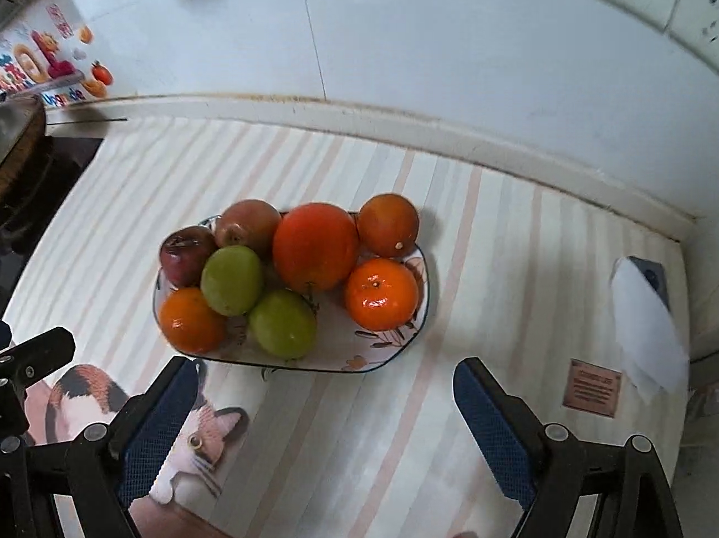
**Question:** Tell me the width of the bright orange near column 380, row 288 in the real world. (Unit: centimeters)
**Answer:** 5.9 centimeters

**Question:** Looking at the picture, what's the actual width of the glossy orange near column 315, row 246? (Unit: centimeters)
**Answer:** 7.2 centimeters

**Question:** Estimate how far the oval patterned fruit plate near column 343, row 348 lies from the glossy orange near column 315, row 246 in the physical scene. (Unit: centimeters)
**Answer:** 9.4 centimeters

